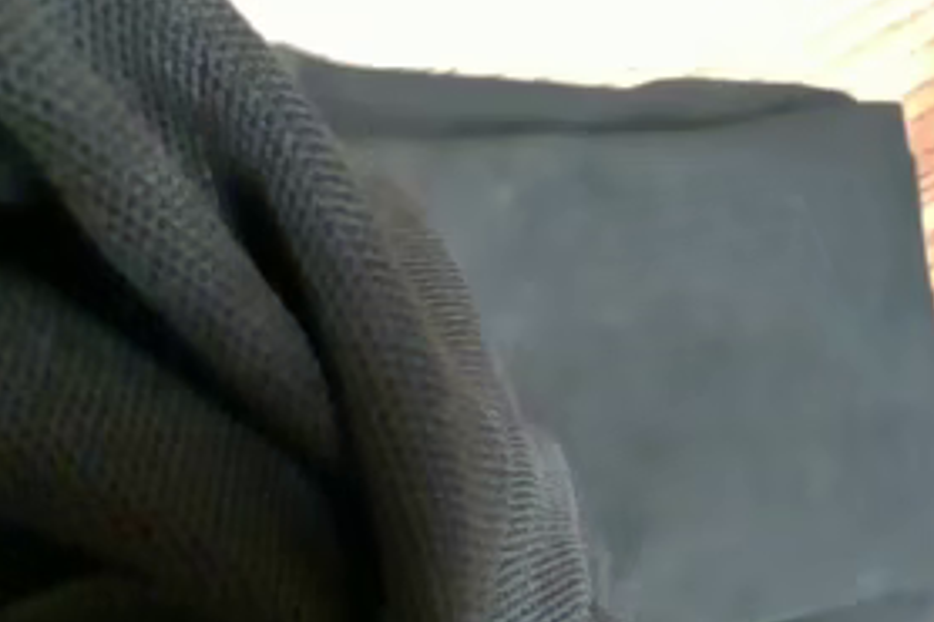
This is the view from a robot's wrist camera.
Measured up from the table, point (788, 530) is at 17 mm.
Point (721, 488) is 17 mm above the table.
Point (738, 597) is 18 mm above the table.
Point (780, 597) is 17 mm above the table.
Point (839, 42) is 0 mm above the table.
